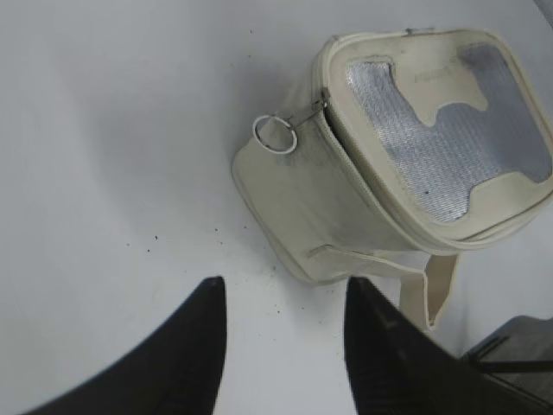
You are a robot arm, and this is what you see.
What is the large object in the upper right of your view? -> It is a cream bag with silver mesh-like panels on its top.
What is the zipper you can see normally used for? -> Opening and closing something
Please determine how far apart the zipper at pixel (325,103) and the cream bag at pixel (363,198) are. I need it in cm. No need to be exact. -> around 6 cm
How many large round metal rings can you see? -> One
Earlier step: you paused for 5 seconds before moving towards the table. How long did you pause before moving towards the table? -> I paused for 5 seconds.
